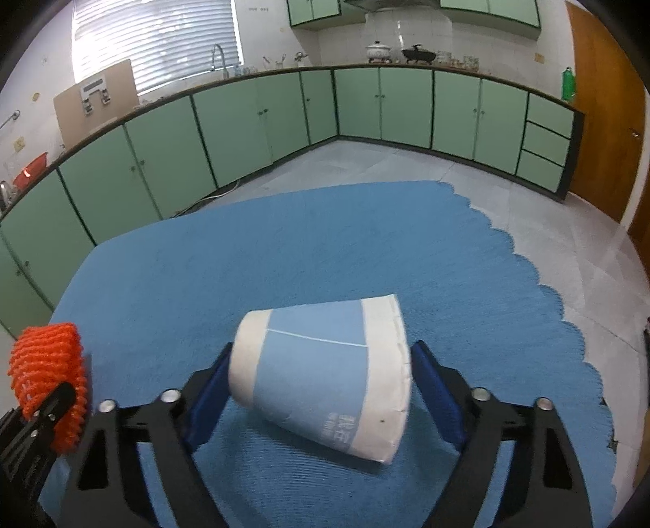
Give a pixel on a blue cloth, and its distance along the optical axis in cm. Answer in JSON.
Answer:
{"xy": [365, 251], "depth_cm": 20.0}

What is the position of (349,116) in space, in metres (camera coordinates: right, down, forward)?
(0.218, -1.496, 1.996)

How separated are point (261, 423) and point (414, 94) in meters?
2.18

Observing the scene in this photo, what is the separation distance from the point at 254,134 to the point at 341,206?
1.63 metres

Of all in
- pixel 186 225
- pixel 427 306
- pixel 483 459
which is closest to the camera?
pixel 483 459

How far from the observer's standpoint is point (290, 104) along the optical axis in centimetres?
160.9

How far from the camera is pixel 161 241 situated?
260 mm

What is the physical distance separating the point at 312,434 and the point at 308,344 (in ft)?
0.13

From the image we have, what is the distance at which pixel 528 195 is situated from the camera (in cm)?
128.9

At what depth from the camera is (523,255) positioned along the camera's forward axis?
2.925ft

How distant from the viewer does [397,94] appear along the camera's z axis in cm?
157.9

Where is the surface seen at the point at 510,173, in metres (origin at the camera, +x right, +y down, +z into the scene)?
(1.415, -0.791, 1.410)

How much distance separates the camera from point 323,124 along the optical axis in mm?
1996

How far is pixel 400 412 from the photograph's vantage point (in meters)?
0.08

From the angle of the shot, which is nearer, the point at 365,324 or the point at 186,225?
the point at 365,324

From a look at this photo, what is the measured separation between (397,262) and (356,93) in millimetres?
2285

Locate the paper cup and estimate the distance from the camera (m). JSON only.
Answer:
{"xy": [321, 378], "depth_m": 0.088}

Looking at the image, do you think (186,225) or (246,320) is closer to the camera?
(246,320)

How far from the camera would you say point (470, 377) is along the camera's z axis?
11.5 cm
